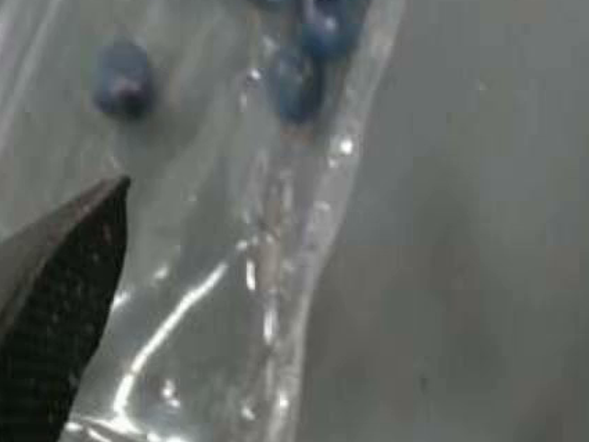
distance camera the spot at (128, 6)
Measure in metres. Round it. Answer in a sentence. The depth of the spot at (128, 6) is 0.23 metres.
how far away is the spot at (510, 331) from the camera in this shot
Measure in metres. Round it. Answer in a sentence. The spot at (510, 331) has a depth from the camera of 0.22 metres.
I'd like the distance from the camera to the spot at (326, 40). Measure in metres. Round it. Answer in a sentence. In camera coordinates, the spot at (326, 40) has a depth of 0.22 metres.
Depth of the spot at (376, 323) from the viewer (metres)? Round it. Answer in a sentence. The camera depth at the spot at (376, 323) is 0.21 metres.
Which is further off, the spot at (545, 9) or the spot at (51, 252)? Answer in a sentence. Of the spot at (545, 9) and the spot at (51, 252), the more distant from the viewpoint is the spot at (545, 9).
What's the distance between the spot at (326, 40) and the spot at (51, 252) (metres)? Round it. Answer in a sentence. The straight-line distance between the spot at (326, 40) and the spot at (51, 252) is 0.13 metres.
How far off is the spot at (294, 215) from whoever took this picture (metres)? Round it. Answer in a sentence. The distance between the camera and the spot at (294, 215) comes out to 0.22 metres.
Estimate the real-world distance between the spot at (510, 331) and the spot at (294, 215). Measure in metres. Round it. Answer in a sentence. distance from the spot at (510, 331) to the spot at (294, 215) is roughly 0.08 metres
